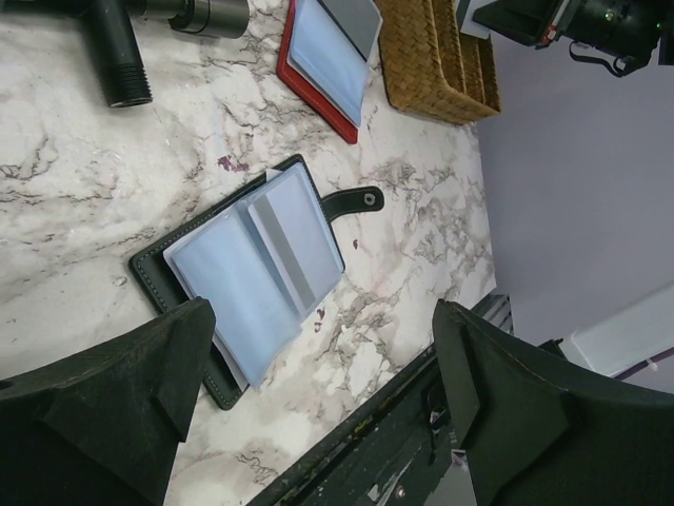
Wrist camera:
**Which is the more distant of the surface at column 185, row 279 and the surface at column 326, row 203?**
The surface at column 326, row 203.

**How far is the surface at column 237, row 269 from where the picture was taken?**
24.4 centimetres.

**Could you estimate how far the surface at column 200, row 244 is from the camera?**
22.5 centimetres.

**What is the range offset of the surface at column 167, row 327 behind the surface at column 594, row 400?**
5.2 centimetres.

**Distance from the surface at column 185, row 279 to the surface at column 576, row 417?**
19.1 centimetres.

